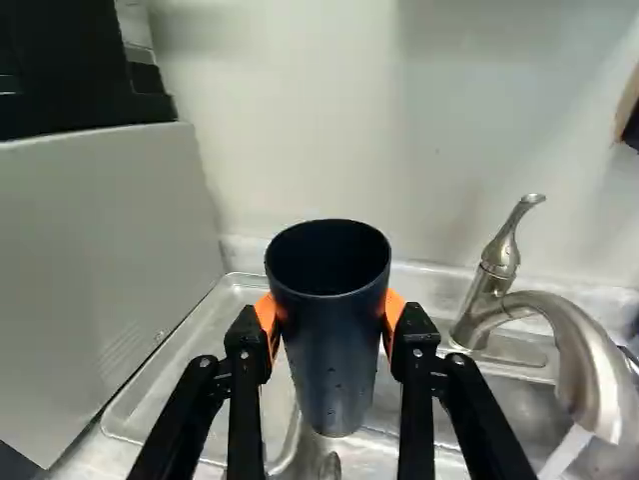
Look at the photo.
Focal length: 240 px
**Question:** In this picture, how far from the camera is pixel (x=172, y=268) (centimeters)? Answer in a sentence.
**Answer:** In this image, the depth of pixel (x=172, y=268) is roughly 36.7 centimeters.

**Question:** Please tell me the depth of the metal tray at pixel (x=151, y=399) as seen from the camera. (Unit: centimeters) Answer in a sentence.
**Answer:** The camera is separated from the metal tray at pixel (x=151, y=399) by 32.1 centimeters.

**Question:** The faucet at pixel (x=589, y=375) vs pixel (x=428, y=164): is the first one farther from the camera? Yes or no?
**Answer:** no

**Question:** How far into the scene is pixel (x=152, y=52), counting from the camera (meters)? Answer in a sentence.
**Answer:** The camera is separated from pixel (x=152, y=52) by 0.319 meters.

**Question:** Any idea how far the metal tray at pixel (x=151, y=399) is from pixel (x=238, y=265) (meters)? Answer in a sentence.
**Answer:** Pixel (x=238, y=265) lies at a distance from the metal tray at pixel (x=151, y=399) of about 0.271 meters.

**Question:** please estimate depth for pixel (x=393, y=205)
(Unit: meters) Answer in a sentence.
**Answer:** Relative to the camera, pixel (x=393, y=205) sits at a depth of 0.433 meters.

